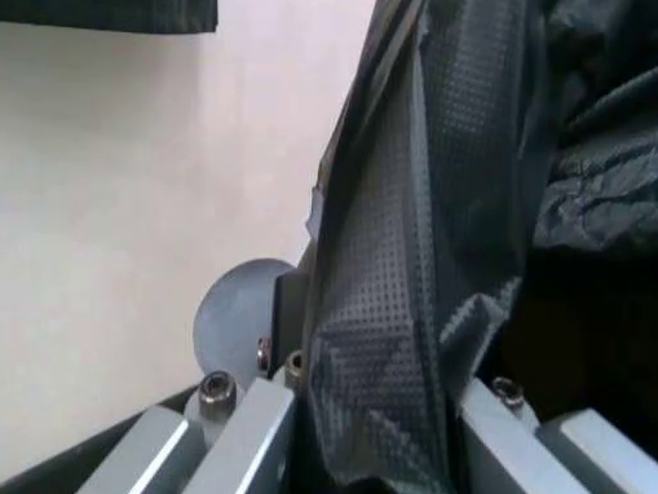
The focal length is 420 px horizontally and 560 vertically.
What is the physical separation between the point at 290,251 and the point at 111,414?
277mm

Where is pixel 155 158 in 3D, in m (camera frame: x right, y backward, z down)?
(-0.174, -0.409, -0.067)

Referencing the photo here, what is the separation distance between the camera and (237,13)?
0.410m

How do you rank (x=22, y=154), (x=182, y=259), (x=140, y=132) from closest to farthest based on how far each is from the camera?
(x=22, y=154) < (x=140, y=132) < (x=182, y=259)

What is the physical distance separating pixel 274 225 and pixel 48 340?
0.279 meters

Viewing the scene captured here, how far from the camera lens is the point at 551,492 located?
0.066 meters

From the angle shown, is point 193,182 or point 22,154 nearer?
point 22,154

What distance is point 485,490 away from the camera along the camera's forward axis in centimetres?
7.6

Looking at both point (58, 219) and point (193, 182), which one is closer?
point (58, 219)

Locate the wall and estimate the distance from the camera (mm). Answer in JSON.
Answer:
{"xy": [52, 207], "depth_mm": 352}

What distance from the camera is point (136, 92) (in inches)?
14.75

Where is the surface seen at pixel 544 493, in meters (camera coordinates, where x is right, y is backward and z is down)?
(0.033, -0.066, 0.028)

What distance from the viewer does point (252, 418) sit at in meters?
0.079

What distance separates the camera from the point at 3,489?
40.5 centimetres

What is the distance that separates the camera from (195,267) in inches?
19.36

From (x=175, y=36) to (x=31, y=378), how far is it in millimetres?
290

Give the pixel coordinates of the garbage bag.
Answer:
(427,273)

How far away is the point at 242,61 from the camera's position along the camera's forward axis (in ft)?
1.421

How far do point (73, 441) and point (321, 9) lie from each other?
1.524 feet
